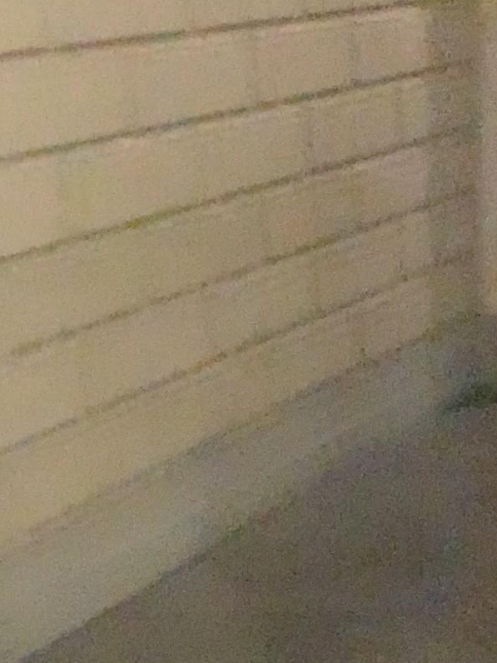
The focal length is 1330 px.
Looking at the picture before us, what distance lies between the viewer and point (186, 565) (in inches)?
174

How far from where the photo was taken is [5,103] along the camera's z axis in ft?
12.3

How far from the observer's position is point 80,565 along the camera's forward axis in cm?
426

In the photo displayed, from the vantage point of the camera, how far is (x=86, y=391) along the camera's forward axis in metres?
4.20

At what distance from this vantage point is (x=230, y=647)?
3.89 meters

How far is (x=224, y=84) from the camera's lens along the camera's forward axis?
4621mm

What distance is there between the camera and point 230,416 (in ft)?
16.0
